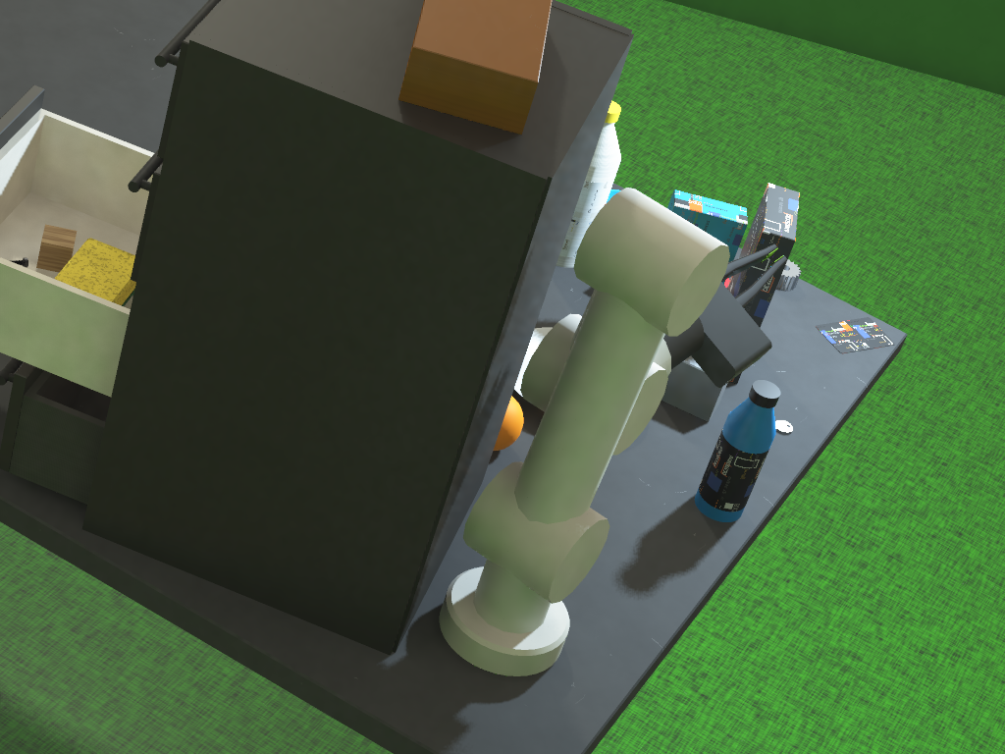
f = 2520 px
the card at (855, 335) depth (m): 3.0
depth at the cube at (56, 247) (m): 2.4
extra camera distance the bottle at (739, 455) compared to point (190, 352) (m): 0.4
